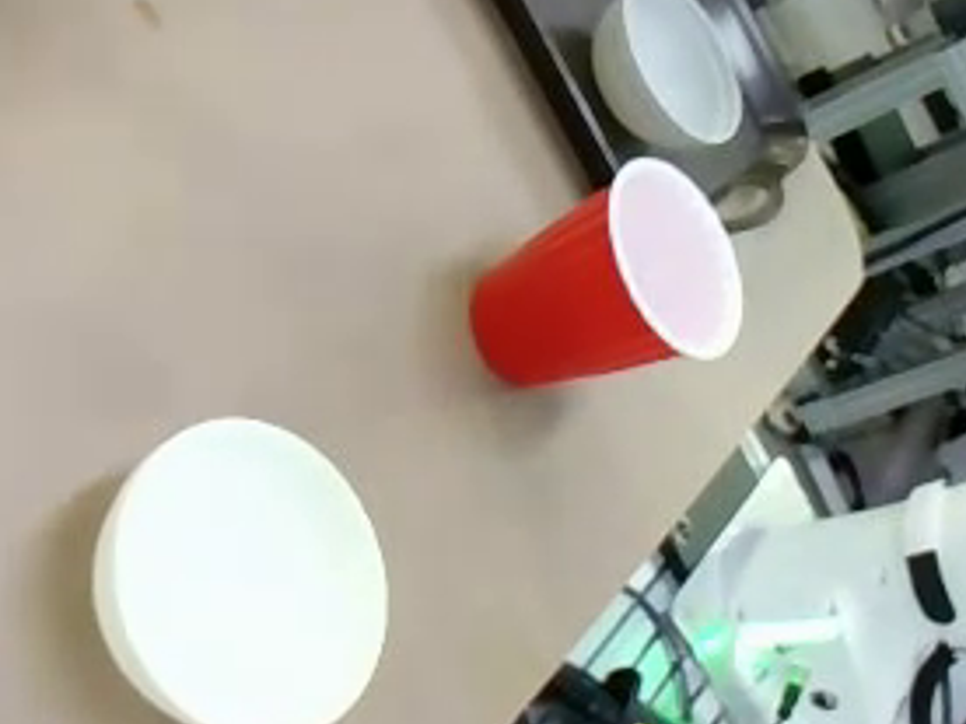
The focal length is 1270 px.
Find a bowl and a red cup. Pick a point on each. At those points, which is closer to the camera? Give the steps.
Bowl: pixel (663, 68), depth ≈ 74.4 cm
Red cup: pixel (631, 285), depth ≈ 54.4 cm
Compare the depths: 54.4 < 74.4
Answer: red cup
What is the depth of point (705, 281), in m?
0.601
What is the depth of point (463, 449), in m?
0.589
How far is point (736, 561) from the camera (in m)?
0.960
